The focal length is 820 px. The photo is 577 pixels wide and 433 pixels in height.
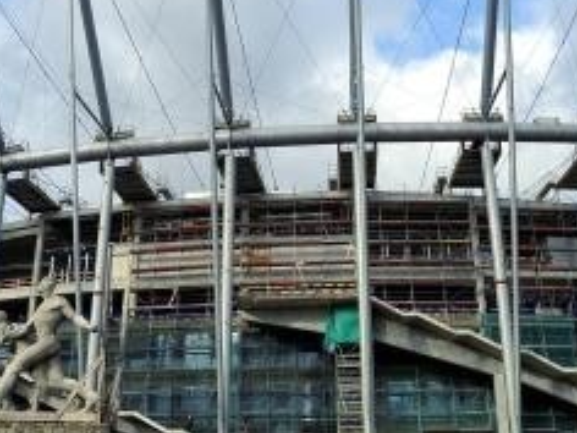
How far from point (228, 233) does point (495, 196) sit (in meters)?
10.2

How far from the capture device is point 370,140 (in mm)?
32864

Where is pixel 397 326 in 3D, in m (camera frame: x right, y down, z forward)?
(4.24, 4.35, 32.48)

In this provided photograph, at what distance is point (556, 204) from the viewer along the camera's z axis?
3757cm

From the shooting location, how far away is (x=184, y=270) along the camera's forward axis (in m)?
37.4

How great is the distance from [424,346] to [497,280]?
4455 mm

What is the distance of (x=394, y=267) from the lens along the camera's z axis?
36262 millimetres

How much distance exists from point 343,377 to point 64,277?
1542 cm

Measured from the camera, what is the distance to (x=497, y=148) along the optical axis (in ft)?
110

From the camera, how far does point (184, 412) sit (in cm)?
3392

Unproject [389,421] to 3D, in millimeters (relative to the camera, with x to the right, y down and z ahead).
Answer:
(4025, 8247, 33020)

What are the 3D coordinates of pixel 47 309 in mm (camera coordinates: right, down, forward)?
(-4370, 1689, 14619)

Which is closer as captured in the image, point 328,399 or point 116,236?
point 328,399

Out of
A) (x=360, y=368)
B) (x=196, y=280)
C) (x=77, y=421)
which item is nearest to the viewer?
(x=77, y=421)

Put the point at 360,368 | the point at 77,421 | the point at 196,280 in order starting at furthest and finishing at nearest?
the point at 196,280 → the point at 360,368 → the point at 77,421

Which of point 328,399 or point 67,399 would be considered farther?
point 328,399

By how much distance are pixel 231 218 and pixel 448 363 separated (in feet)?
34.5

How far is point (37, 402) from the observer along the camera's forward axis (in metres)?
14.0

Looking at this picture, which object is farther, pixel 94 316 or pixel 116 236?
pixel 116 236

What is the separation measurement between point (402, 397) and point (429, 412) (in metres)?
1.19

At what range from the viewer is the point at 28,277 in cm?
4151

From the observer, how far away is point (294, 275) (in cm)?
3611

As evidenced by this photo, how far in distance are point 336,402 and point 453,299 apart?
7463 mm
